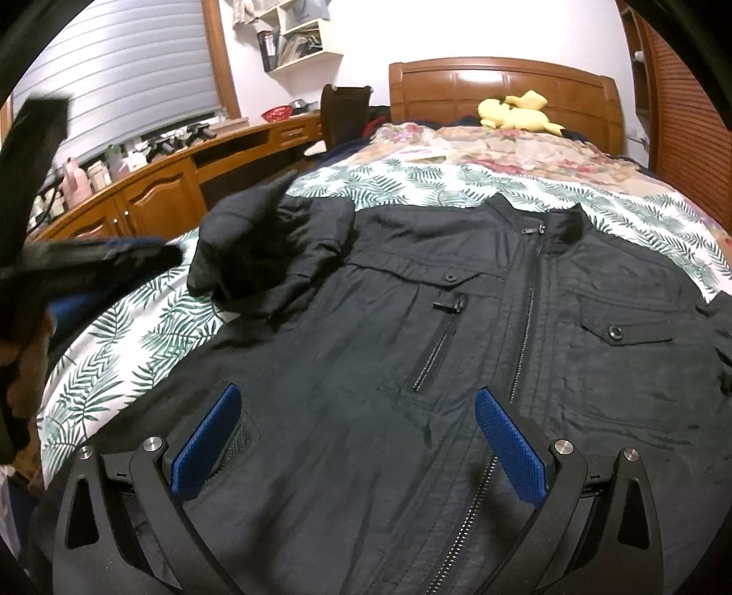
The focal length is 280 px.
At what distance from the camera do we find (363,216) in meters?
0.366

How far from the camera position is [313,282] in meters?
0.276

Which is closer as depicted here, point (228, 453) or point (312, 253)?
point (228, 453)

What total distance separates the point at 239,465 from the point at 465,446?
13.2 cm

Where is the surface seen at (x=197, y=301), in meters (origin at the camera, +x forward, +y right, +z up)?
(0.319, -0.206, 0.002)

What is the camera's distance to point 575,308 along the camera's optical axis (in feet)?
0.648

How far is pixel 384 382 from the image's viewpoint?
0.593 feet

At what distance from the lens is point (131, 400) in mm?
190

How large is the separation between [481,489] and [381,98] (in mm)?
1998

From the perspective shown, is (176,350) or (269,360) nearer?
(269,360)

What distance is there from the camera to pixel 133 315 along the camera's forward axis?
0.307 m

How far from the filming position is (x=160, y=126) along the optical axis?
40.86 inches

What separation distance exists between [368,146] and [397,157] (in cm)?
39.4

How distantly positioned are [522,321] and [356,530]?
0.192 meters

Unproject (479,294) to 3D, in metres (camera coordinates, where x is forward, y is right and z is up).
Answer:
(0.239, 0.110, 0.008)

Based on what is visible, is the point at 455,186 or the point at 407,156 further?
the point at 407,156

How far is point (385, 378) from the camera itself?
0.603 feet

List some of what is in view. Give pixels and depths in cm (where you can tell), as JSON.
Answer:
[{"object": "yellow plush toy", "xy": [517, 115], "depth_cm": 100.0}, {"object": "wooden desk", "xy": [183, 183], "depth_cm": 92.3}, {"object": "raised sleeve", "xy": [256, 247]}, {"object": "black zip-up jacket", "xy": [458, 357], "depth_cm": 18.9}, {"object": "floral blanket", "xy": [503, 142], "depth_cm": 97.5}]
